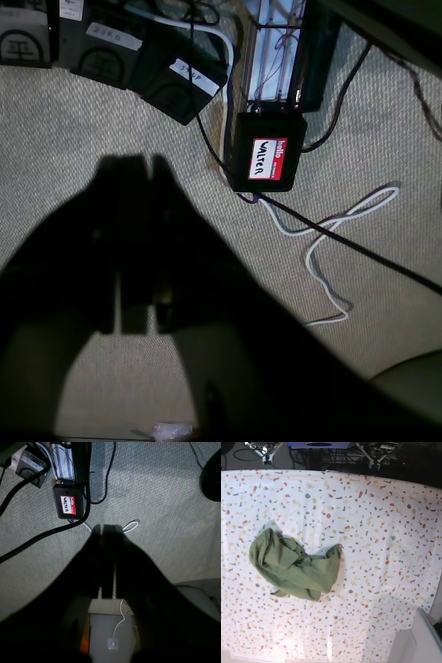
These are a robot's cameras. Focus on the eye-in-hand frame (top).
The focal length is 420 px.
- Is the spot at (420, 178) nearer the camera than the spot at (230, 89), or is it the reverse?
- The spot at (230, 89)
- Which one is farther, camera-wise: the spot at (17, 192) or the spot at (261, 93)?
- The spot at (17, 192)
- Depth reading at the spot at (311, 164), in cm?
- 85.1 cm
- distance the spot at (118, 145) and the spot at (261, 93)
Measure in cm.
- 27.8 cm
